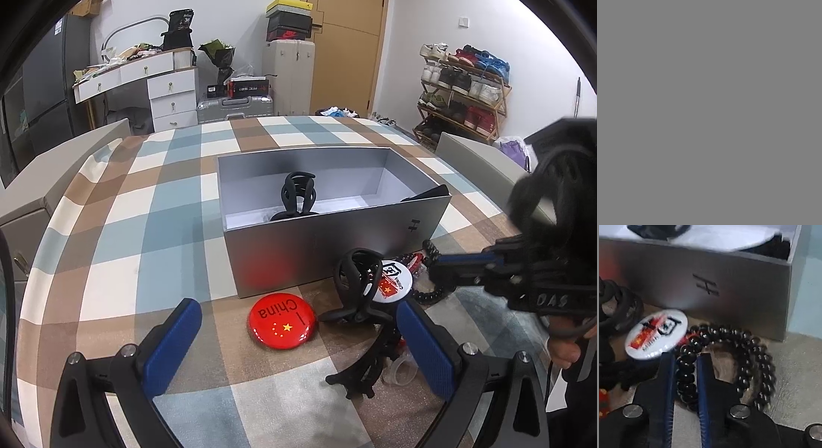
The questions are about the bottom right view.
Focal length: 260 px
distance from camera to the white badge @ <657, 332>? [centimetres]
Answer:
15.1
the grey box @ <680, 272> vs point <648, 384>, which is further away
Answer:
grey box @ <680, 272>
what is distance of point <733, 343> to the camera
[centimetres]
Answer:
14.6
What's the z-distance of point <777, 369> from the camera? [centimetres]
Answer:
14.0
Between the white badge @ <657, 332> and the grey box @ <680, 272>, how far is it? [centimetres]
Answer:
4.2
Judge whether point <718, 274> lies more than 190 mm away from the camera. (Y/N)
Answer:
N
